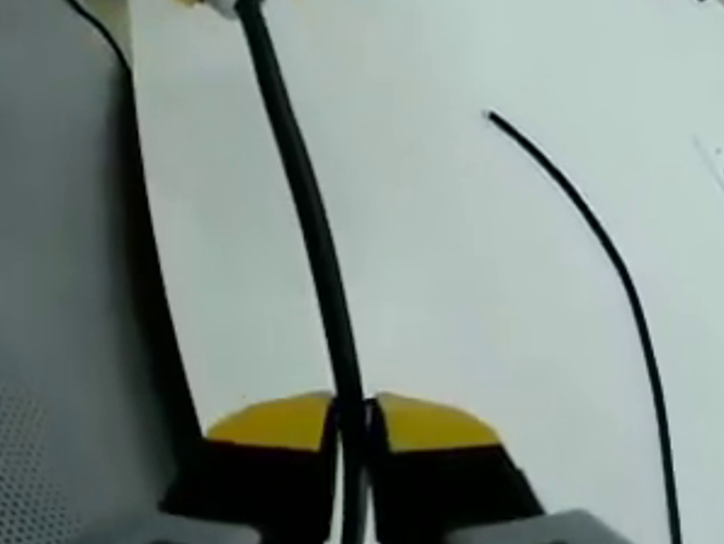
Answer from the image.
the surface at <406, 18> further from lens than the surface at <287, 319>
True or false?
=> true
Check: the surface at <620, 329> nearer than 8 inches to camera? True or false?
=> false
Less than 7 inches between the lens and the surface at <630, 319>? True or false?
=> false
What is the distance between the surface at <538, 40> and the surface at <406, 18>, measured point to point? In inches, please.
=> 6.1 inches
How far is the surface at <538, 40> from where the picture was taken? In inches, please.
=> 18.9 inches
What distance is the surface at <324, 13> from the camera at? In inches, please.
=> 15.8 inches
